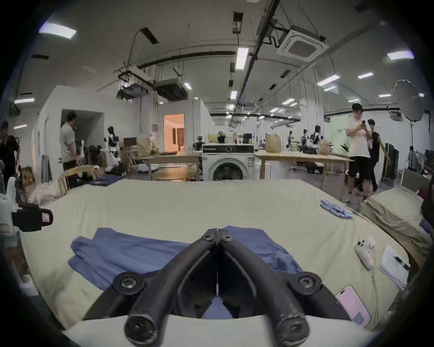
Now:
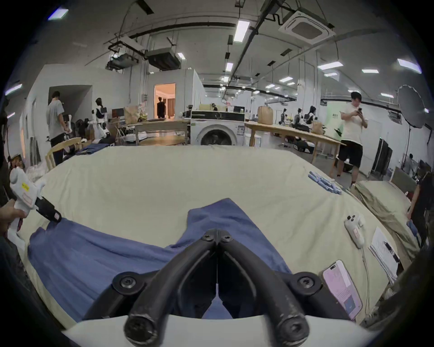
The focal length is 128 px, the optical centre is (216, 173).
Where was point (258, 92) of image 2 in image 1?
[263, 117]
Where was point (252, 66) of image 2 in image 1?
[255, 92]
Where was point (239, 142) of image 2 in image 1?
[250, 173]
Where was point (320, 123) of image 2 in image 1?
[326, 141]
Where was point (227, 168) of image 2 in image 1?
[243, 207]
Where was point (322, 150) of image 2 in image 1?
[331, 168]
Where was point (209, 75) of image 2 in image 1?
[215, 104]
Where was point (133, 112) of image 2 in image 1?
[145, 145]
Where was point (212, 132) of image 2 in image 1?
[224, 165]
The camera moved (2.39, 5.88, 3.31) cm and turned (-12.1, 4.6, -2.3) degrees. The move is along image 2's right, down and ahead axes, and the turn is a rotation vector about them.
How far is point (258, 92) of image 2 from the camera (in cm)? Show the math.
In image 1: (263, 117)
Lens distortion: too large to triangulate
Depth ≈ 647.9 cm
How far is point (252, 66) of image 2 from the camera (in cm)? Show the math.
In image 1: (255, 92)
Lens distortion: too large to triangulate
Depth ≈ 610.7 cm
